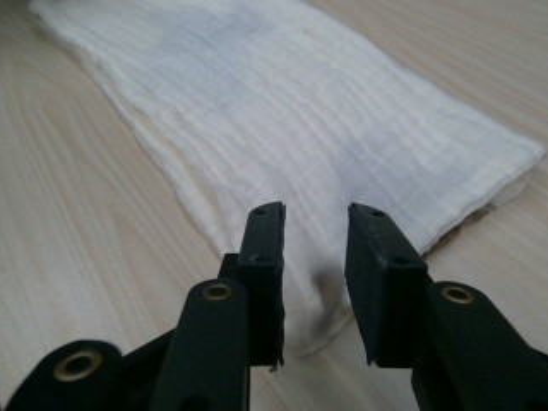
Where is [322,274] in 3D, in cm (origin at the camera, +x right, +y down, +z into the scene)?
(1.9, 2.6, 14.1)

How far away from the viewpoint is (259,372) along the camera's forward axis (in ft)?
0.445

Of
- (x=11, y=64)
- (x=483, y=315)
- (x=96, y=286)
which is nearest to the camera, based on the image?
(x=483, y=315)

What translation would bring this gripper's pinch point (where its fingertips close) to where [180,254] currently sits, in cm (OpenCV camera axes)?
(-5.1, 1.3, 5.2)

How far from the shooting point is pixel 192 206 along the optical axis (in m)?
0.177

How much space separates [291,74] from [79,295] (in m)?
0.163

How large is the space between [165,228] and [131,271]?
0.078 feet

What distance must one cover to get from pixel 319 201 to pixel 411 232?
0.139 feet

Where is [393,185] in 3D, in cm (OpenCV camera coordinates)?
(5.5, -0.9, 17.1)

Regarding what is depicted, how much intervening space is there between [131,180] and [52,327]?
0.246 feet

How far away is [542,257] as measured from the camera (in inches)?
5.95

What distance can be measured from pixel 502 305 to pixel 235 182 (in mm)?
125

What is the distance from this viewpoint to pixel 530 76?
0.209 m

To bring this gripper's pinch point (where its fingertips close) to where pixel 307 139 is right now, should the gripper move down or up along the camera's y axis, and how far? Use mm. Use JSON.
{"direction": "up", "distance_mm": 43}

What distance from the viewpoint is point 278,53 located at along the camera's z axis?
23.5 cm

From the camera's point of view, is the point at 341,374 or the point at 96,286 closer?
the point at 341,374

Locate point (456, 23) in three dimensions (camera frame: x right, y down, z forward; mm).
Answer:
(119, -119, 240)

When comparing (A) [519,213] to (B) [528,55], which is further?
(B) [528,55]

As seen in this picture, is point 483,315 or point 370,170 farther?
point 370,170

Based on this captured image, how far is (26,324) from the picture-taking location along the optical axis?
0.498 feet

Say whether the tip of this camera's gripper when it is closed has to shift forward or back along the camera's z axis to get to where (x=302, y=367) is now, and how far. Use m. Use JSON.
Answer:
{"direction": "forward", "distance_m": 0.023}

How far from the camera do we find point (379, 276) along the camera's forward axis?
0.074 meters

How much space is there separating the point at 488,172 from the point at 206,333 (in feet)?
0.508

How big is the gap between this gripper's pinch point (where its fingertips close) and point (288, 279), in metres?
0.033

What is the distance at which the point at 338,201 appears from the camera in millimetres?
170

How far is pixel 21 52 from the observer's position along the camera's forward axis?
0.256 meters

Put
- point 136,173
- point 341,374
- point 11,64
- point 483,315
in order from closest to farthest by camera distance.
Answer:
1. point 483,315
2. point 341,374
3. point 136,173
4. point 11,64
